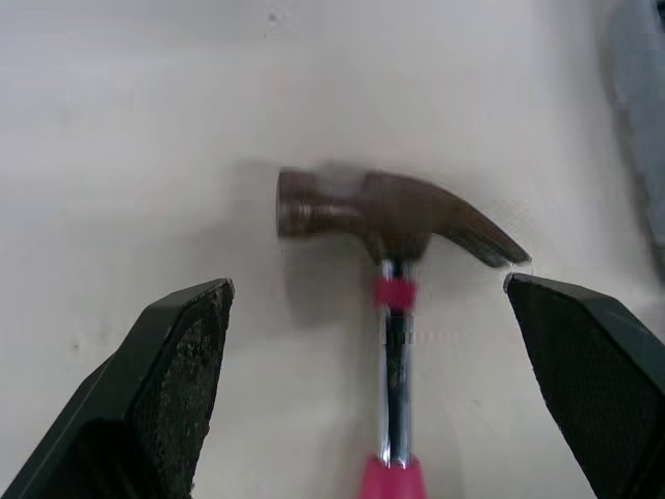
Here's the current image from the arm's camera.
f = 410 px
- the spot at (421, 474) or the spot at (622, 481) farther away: spot at (421, 474)
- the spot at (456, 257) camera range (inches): 4.9
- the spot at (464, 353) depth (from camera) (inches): 4.7
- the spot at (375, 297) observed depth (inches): 4.7
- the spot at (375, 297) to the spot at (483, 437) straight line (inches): 2.0
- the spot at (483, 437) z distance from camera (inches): 4.6
